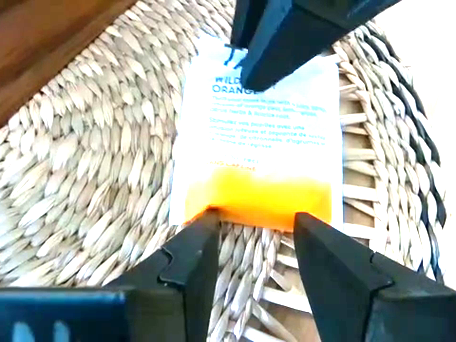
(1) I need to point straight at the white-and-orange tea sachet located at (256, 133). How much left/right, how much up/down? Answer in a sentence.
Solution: Aiming the tool tip at the white-and-orange tea sachet located at (256, 133) without moving forward requires 0.2 cm to the left and 3.0 cm up.
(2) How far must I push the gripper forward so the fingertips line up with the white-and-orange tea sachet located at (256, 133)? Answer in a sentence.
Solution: Projected onto the approach axis, the distance from the fingertips to the white-and-orange tea sachet located at (256, 133) comes to 1.8 cm.
